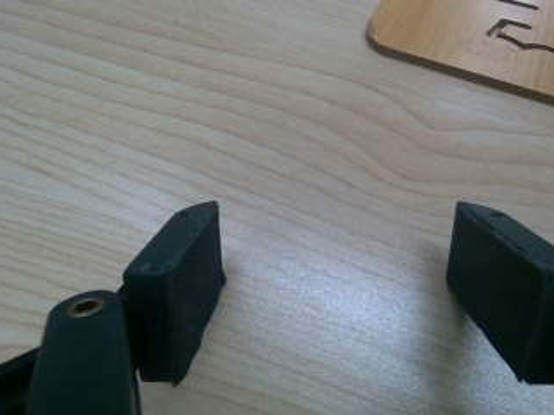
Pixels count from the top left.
> Give me the direct distance from the surface at (456, 63) to the surface at (149, 101). Use centimetres. Roughly is fine. Leave out the unit.
12
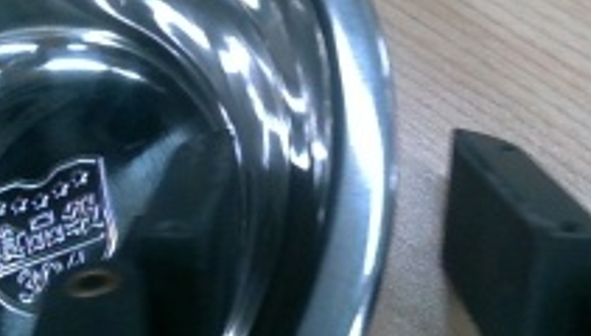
> Give me the direct distance from the surface at (91, 32) to the surface at (390, 32). Use centimetres. Roughly is fine. Leave out the unit.
6
